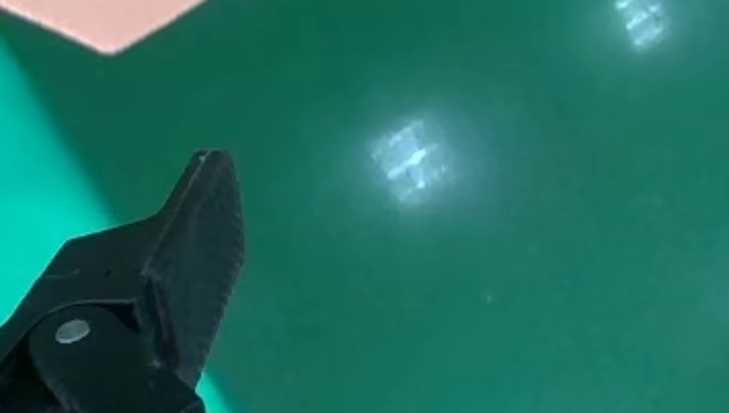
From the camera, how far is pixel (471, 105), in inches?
24.6 in
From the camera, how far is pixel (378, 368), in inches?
21.6 in
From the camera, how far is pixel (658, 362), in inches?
27.0 in
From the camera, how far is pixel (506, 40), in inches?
25.8 in
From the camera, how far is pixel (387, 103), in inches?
22.9 in
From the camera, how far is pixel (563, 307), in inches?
25.2 in
